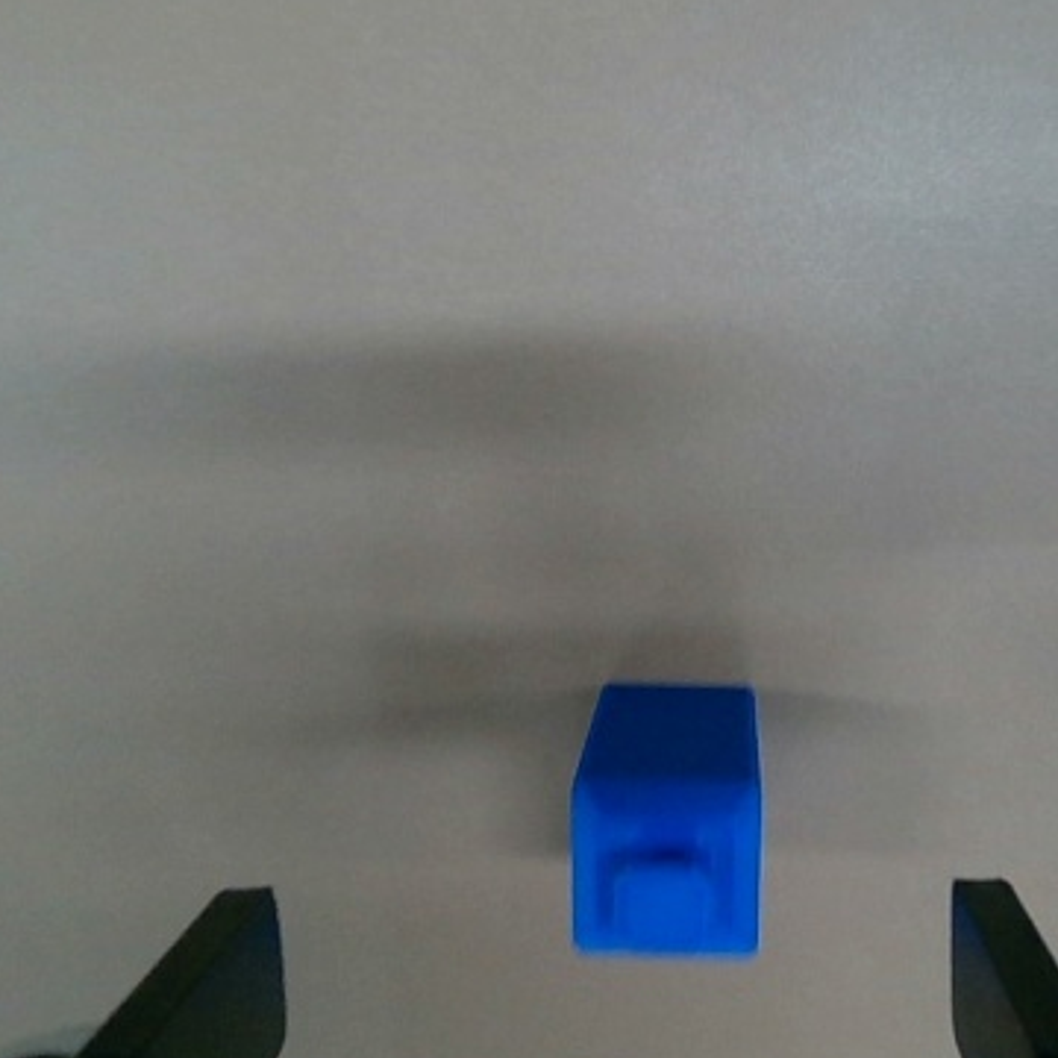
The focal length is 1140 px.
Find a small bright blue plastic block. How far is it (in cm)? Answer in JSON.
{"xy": [668, 786], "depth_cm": 27.0}
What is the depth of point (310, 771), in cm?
34.1
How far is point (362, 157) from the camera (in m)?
0.31
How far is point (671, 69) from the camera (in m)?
0.31
